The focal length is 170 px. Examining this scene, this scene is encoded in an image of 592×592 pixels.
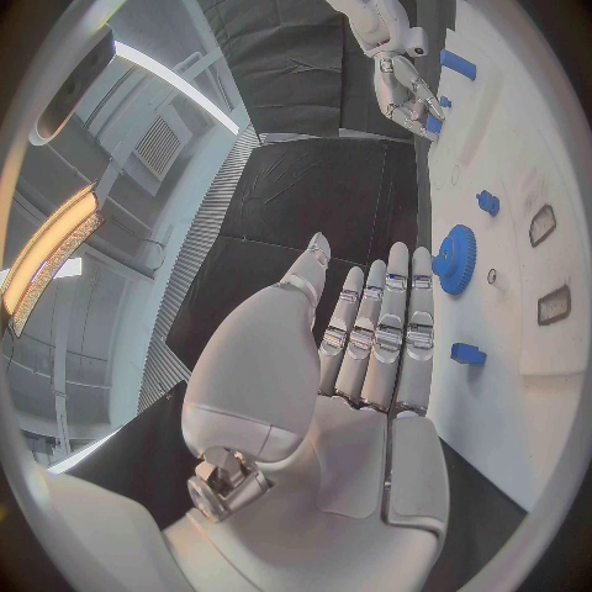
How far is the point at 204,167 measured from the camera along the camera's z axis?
5.111 ft

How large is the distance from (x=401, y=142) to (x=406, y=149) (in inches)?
2.87

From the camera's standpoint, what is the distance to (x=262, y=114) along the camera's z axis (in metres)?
0.947

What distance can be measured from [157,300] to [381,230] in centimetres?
189.7

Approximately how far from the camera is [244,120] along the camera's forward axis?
1487 millimetres

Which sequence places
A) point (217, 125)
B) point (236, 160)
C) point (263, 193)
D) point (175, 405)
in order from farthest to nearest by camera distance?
1. point (217, 125)
2. point (236, 160)
3. point (263, 193)
4. point (175, 405)

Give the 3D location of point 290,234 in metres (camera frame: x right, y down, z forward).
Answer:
(-0.045, -0.261, 0.871)

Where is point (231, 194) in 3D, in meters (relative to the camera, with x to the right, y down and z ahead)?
(-0.546, -0.658, 1.197)

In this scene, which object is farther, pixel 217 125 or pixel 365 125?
pixel 217 125

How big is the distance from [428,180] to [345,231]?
541 mm

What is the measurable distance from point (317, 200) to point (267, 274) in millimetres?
424

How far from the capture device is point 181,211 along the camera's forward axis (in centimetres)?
149.1

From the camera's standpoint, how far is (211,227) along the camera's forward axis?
1.193 meters

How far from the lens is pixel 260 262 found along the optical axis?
90.3 cm

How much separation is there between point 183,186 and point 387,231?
222.5cm

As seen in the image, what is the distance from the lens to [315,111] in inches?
32.32

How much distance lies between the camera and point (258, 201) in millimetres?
1029

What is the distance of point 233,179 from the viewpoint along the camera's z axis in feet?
4.066

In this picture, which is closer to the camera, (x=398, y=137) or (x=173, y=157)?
(x=398, y=137)

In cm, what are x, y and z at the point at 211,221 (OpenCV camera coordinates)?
(-71.5, -49.0, 121.5)

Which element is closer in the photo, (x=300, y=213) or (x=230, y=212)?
(x=300, y=213)

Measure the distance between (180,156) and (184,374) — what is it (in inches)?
91.28

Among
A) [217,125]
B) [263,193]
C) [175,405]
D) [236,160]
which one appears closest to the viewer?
[175,405]
